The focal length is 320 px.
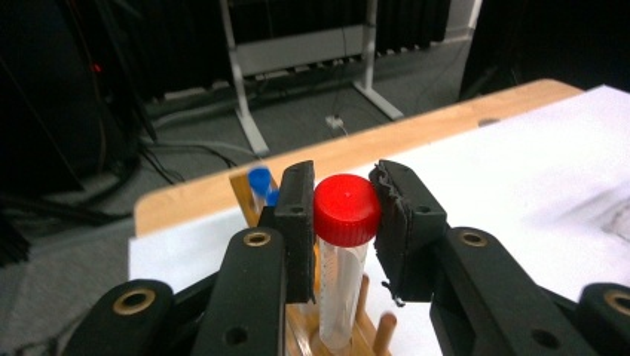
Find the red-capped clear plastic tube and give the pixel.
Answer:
[342,251]

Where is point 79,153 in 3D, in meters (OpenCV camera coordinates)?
(-0.900, -0.095, 1.223)

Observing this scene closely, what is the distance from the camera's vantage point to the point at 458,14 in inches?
98.71

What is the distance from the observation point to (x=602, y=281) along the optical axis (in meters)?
0.289

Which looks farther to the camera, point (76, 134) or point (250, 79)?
point (250, 79)

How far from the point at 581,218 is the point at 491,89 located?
137.9 cm

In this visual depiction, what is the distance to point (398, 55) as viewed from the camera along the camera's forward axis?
242.6cm

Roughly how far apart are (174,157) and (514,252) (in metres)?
1.490

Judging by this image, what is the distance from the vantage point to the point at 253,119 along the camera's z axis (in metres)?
1.771

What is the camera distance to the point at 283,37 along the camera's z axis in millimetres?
1615

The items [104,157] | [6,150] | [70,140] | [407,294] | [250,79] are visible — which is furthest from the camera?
[250,79]

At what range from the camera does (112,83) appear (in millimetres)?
1312

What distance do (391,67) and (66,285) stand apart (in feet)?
6.976

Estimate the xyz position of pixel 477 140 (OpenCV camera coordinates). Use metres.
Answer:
(0.236, -0.056, 0.466)

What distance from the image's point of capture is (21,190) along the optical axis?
3.775 feet

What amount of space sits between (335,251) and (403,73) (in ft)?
7.445

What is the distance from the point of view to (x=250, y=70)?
5.427ft

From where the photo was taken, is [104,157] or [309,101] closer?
[104,157]
